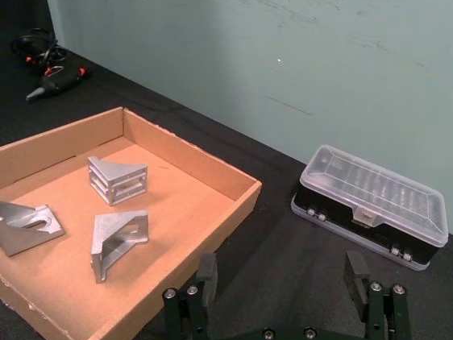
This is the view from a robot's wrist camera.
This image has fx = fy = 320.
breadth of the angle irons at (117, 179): 5.6cm.
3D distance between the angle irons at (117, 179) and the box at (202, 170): 9.4cm.
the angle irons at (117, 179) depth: 29.6cm.
